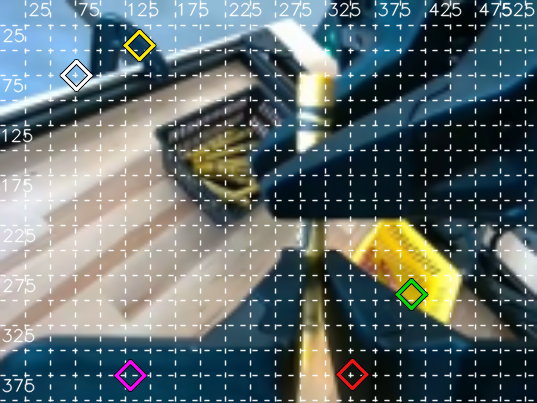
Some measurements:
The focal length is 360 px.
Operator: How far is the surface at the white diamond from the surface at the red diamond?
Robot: 167 centimeters
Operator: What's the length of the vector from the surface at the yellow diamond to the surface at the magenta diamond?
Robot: 43 centimeters
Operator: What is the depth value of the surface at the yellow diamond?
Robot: 40 centimeters
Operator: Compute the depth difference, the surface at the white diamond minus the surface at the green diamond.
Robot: 104 centimeters
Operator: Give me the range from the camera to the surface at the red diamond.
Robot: 7 centimeters
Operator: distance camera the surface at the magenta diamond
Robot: 3 centimeters
